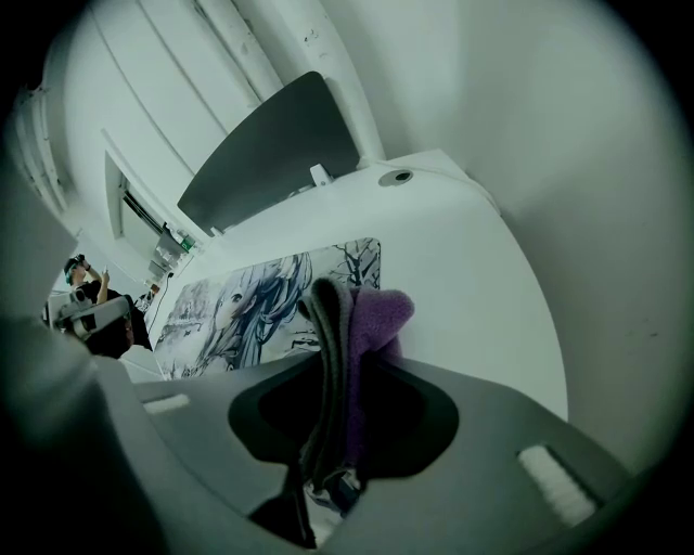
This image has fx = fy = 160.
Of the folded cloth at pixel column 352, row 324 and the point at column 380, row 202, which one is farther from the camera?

the point at column 380, row 202

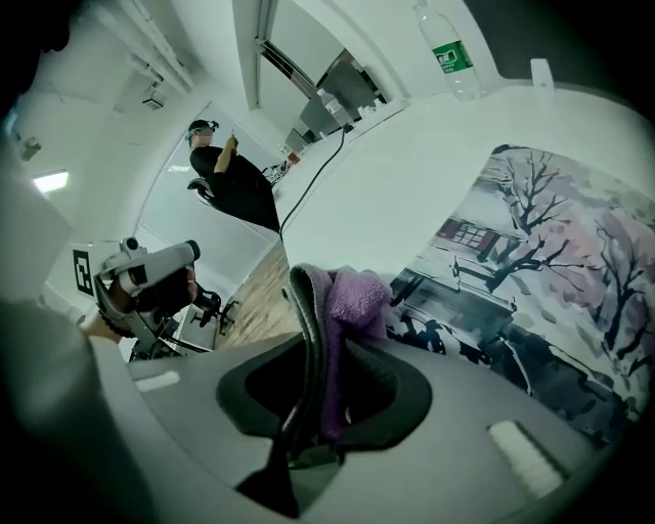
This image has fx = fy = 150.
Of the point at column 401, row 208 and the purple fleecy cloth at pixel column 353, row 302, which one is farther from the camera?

the point at column 401, row 208

